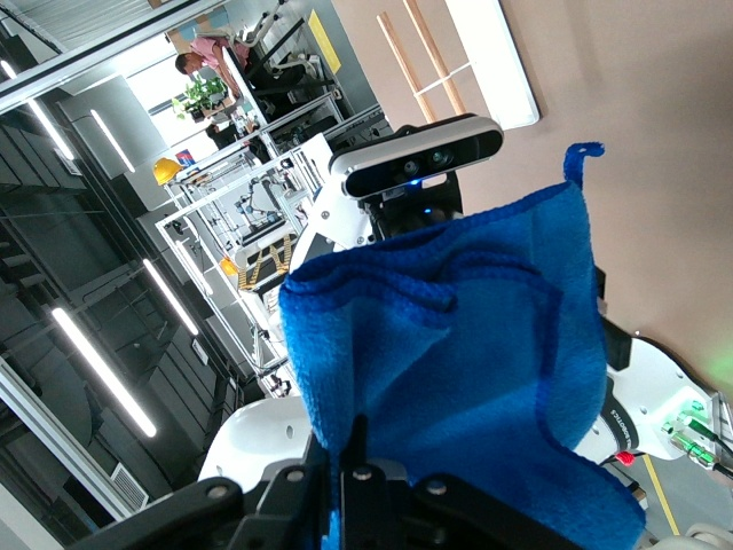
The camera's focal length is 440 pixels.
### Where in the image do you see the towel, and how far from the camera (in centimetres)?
(458, 367), 16.1 cm

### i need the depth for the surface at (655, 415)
~71.1 cm.

